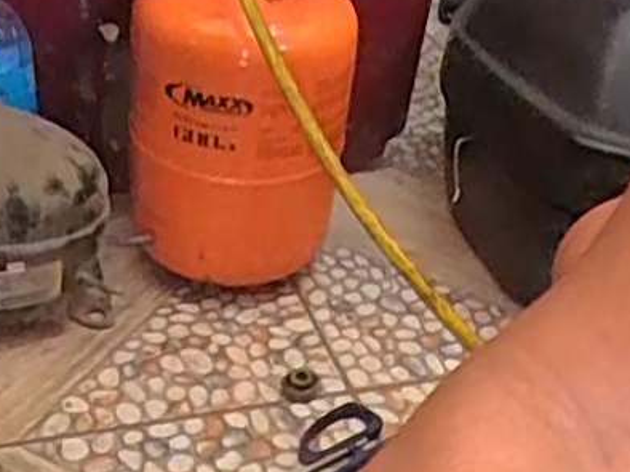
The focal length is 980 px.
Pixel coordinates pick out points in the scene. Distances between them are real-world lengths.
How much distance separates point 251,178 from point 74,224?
0.14 m

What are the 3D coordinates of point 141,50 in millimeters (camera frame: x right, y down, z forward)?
(-131, -141, 740)

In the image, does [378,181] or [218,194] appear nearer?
[218,194]

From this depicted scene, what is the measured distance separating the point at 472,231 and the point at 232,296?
231 millimetres

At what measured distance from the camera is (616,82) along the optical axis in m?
0.79

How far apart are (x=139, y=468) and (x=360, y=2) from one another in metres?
0.42

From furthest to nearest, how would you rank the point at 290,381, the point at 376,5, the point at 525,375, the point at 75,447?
1. the point at 376,5
2. the point at 290,381
3. the point at 75,447
4. the point at 525,375

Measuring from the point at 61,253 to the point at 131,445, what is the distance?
0.16 m

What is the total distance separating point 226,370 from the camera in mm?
809

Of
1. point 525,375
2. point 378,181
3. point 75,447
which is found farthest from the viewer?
point 378,181

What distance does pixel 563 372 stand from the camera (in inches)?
11.30

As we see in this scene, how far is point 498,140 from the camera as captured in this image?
91.8 cm

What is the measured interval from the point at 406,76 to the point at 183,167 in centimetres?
38.2

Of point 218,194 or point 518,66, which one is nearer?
point 218,194

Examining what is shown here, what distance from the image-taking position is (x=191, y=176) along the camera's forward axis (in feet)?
2.56

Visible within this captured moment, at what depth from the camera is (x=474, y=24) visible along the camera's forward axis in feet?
3.03

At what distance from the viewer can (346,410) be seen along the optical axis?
784mm

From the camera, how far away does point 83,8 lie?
936 millimetres

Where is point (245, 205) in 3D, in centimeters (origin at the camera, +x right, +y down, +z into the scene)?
(-5.7, -2.5, 80.1)

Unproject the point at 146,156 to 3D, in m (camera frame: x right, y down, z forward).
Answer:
(-0.149, -0.071, 0.866)

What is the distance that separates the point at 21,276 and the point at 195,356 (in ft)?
0.51

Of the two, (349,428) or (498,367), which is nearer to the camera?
(498,367)

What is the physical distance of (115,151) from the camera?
3.063 feet
